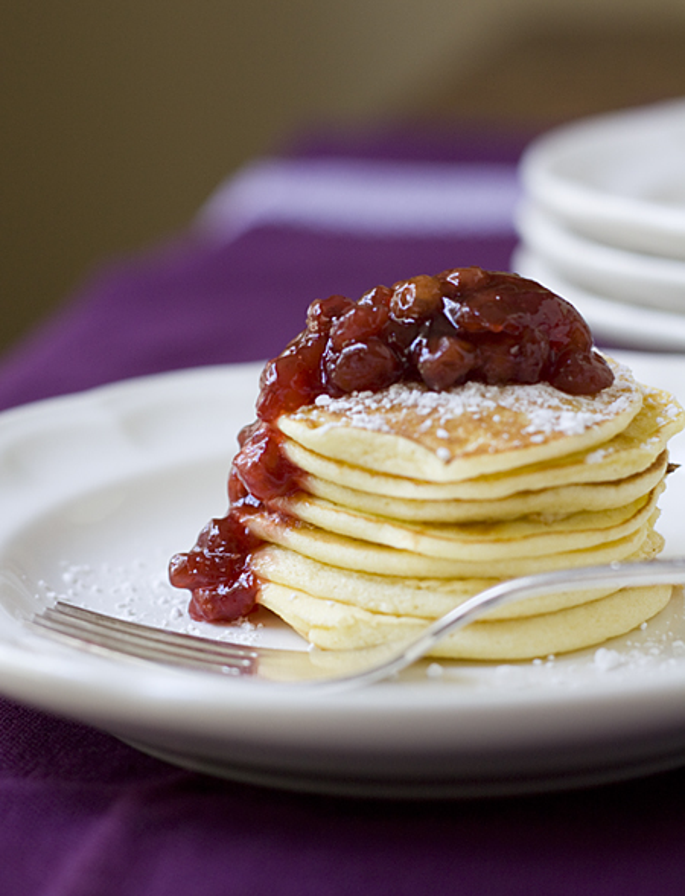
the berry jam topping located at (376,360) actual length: 3.9 inches
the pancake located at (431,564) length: 3.1 inches
